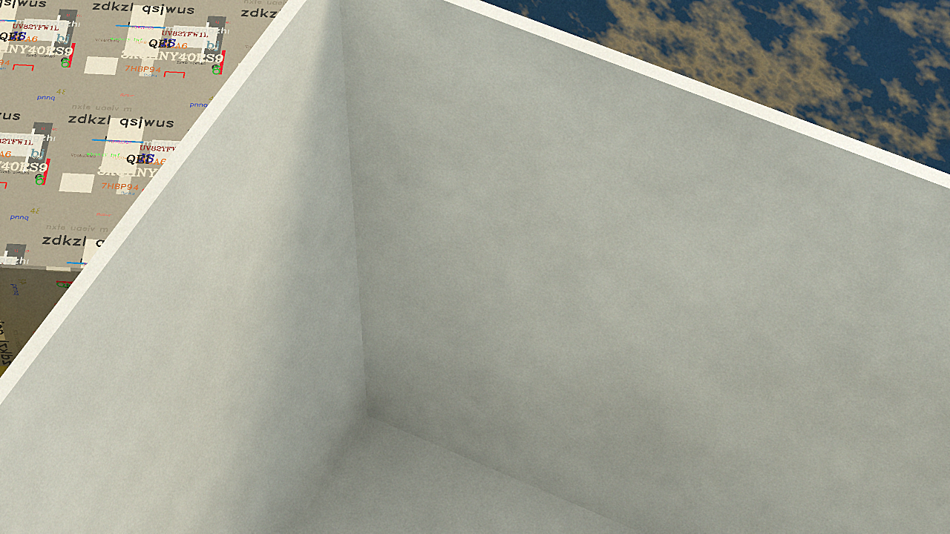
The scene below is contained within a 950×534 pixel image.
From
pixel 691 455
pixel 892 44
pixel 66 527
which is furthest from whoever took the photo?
pixel 892 44

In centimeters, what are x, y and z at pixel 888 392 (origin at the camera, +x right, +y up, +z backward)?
(11.5, -3.5, -73.4)

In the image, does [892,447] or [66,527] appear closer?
[66,527]

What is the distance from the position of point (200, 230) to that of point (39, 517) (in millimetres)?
86

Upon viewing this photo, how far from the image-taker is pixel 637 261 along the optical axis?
74.5cm

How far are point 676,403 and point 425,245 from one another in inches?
3.50

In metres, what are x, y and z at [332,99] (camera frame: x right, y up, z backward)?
(-0.040, 0.048, -0.744)

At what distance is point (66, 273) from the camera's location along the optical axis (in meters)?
0.853

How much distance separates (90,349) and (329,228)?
0.139 meters

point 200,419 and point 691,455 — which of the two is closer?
point 200,419

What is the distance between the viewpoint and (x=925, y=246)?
68.1 cm

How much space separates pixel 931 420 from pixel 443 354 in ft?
0.552

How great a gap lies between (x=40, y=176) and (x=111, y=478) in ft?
0.661

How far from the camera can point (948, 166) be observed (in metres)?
1.316

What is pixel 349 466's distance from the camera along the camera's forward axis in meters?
0.869

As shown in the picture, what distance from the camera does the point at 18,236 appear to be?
860 mm

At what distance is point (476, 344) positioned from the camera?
0.817 m

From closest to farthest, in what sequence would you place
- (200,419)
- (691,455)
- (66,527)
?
(66,527) → (200,419) → (691,455)

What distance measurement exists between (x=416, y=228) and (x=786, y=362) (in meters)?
0.119

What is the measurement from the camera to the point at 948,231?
672 millimetres

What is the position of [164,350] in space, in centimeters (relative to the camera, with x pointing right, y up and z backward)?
(-8.3, -2.2, -70.0)

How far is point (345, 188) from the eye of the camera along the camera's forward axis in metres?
0.781

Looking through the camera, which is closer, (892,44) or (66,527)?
(66,527)
